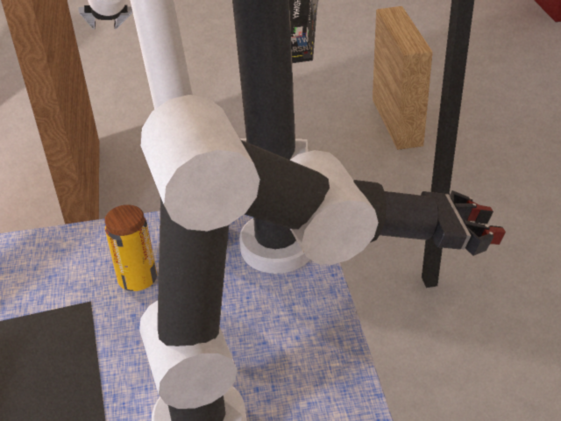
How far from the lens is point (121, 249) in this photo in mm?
1263

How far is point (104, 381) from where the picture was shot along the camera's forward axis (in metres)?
1.19

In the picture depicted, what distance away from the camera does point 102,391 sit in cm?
117.6

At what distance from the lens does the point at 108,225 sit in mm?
1248

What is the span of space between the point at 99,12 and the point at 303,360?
77.2 centimetres

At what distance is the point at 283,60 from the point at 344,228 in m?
0.28

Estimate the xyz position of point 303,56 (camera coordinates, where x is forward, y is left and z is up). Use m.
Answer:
(1.520, -0.045, 0.296)

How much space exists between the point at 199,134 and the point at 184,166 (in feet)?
0.14

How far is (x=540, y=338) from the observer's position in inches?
85.17

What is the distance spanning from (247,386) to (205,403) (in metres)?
0.18

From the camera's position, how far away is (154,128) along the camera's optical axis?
82.7 cm

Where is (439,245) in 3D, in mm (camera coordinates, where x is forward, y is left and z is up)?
(1015, -203, -44)

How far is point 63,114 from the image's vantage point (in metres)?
2.15

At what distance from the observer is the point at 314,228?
94.9 centimetres

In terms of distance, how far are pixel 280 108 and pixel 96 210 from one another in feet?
5.12

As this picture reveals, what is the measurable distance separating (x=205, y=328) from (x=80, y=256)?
0.54 metres

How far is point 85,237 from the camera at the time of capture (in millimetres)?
1444

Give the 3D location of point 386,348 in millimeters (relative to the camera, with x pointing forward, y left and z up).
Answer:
(2153, -286, -375)
